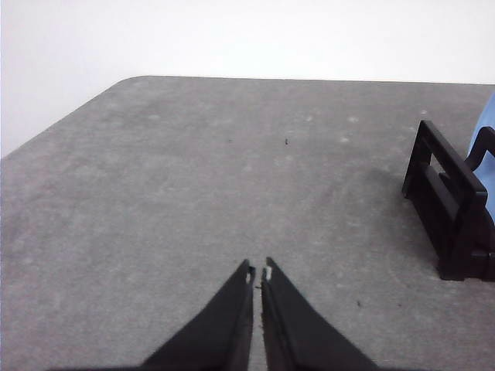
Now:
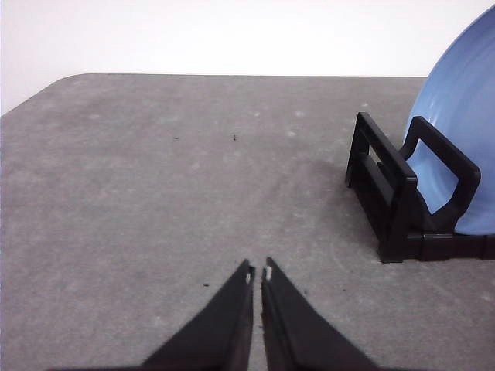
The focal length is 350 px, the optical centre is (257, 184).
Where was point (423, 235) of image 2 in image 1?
[489, 253]
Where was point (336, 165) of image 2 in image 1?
[392, 174]
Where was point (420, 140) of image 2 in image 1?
[488, 152]
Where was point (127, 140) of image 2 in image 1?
[183, 140]
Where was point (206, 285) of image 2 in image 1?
hidden
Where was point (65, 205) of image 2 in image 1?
[126, 200]
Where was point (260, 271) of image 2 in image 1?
on the gripper
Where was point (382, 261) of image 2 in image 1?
[442, 278]
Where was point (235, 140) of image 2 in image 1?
[287, 144]
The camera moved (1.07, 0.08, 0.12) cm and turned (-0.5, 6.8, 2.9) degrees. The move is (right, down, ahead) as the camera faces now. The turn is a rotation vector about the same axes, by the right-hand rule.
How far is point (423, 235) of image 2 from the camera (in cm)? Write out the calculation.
Match in image 1: (489, 253)
Lens distortion: small
Corrected for the turn = (489, 253) rotated by (0.5, -6.8, -2.9) degrees = (436, 235)
Shift in x = 436 - 423 = 13 px
Pixels from centre = 436 - 257 = 179 px
Depth = (focal length * move right - pixels from centre * move ahead) / shift = (350 * 1.07 - 179 * 0.12) / 13 = (374.5 - 21.48) / 13 = 353.02 / 13 = 27.2 cm
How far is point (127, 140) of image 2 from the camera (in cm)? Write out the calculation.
Match in image 1: (183, 140)
Lens distortion: small
Corrected for the turn = (183, 140) rotated by (0.5, -6.8, -2.9) degrees = (136, 140)
Shift in x = 136 - 127 = 9 px, too small to triangulate
Estimated depth: about 45.6 cm
